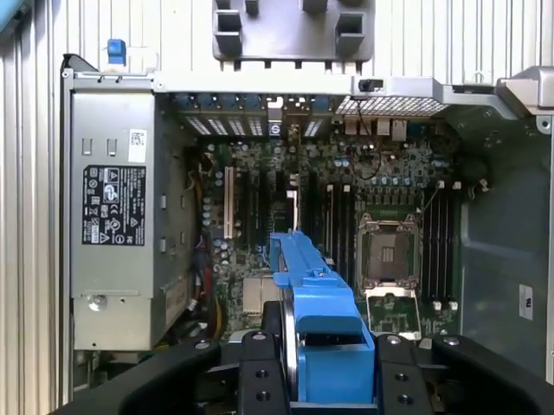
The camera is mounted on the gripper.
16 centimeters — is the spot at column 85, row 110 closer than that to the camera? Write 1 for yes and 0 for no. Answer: 0
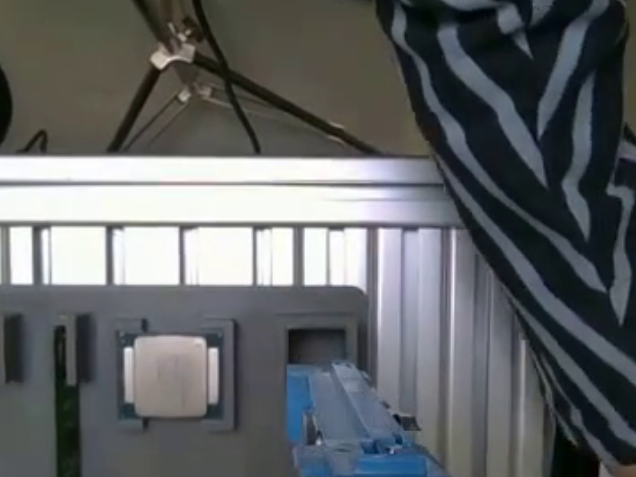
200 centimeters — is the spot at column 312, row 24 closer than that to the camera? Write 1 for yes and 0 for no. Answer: 1
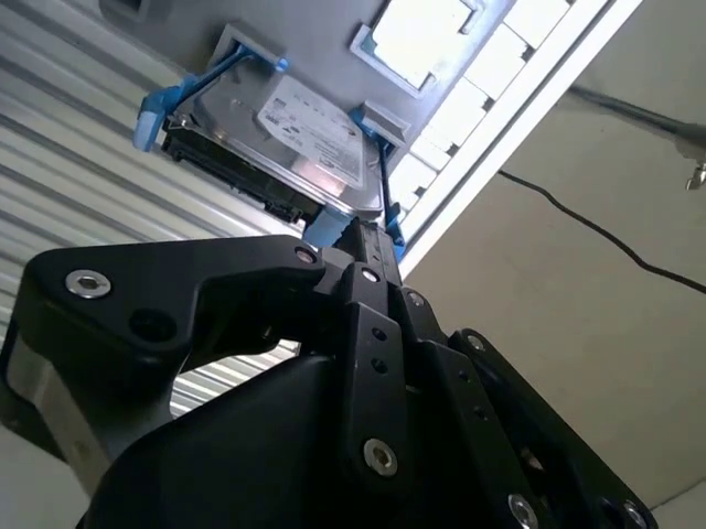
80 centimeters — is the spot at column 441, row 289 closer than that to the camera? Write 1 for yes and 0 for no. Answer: 0
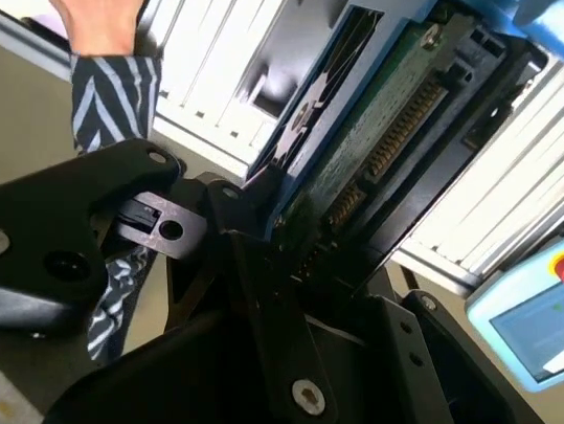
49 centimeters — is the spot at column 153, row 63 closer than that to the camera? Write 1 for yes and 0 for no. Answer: 1
